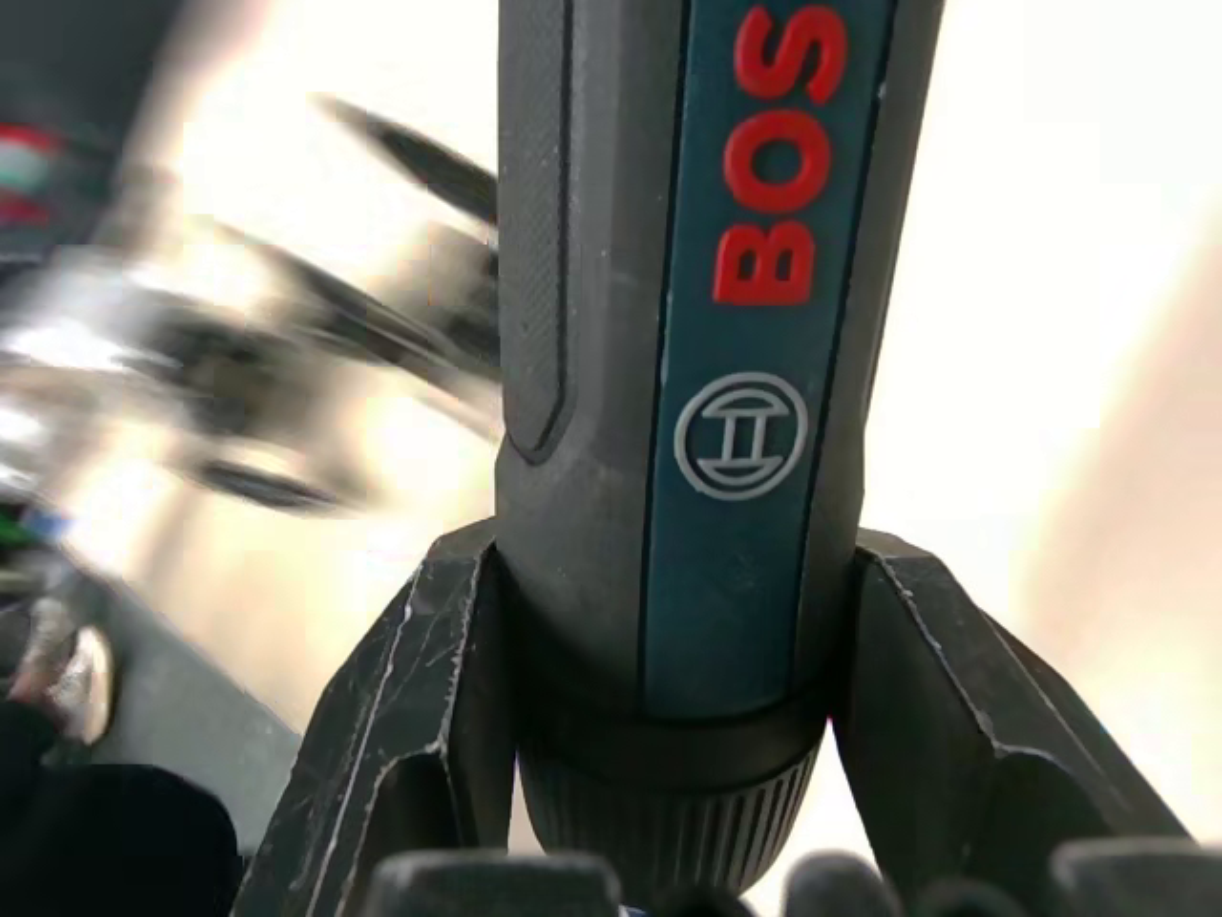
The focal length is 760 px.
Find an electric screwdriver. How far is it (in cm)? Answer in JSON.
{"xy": [701, 191], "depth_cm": 5.6}
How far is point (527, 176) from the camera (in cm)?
6.2
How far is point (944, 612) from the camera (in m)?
0.067
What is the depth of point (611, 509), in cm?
6.4
